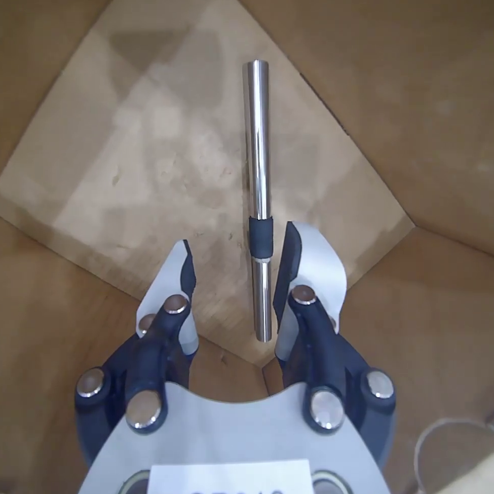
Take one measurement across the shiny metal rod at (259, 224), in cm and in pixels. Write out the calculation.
Actual size ≈ 22.8 cm
Opposite edges: (255, 60), (262, 341)
Size in the image = sqrt((262 - 255)^2 + (341 - 60)^2) = 281 px
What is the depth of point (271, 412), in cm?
6.6
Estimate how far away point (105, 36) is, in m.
0.146
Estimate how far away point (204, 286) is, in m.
0.222
